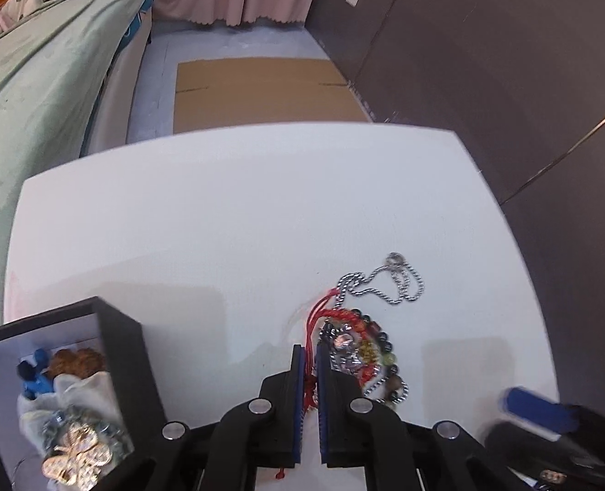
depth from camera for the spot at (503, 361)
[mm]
roughly 172 millimetres
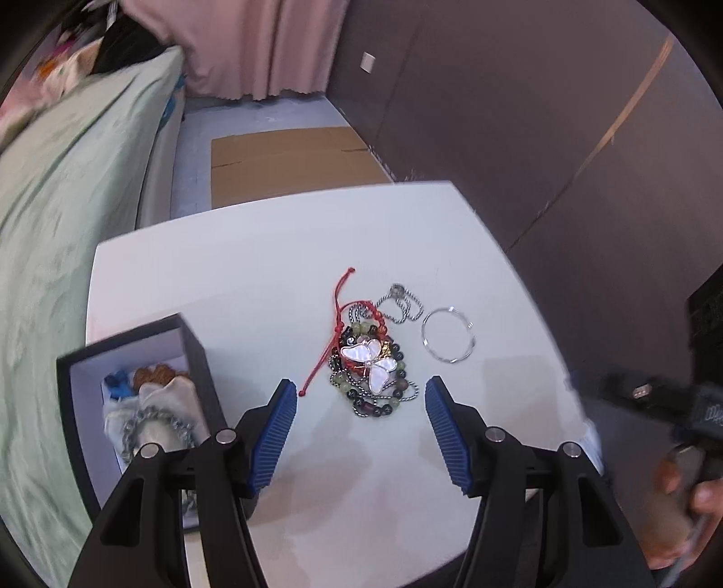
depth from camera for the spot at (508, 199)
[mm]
roughly 605 millimetres
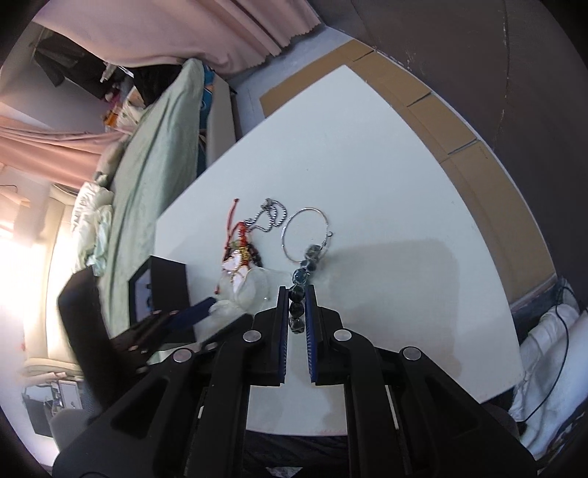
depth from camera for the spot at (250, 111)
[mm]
roughly 1180 millimetres
